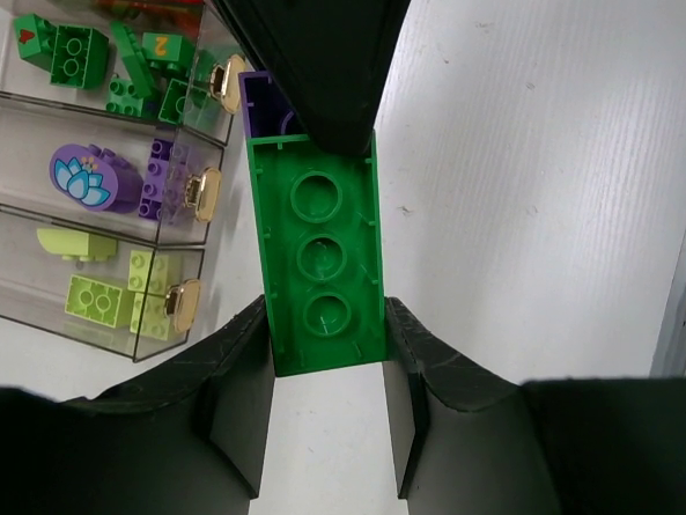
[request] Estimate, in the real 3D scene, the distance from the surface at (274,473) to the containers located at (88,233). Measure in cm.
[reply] 22.6 cm
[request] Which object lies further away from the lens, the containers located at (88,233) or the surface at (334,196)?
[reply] the containers located at (88,233)
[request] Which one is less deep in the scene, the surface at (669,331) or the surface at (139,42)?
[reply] the surface at (669,331)
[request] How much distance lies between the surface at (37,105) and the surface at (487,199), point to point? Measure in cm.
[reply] 35.9 cm
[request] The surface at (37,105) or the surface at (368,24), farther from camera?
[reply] the surface at (37,105)
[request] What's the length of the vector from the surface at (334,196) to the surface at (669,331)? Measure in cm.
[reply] 28.8 cm
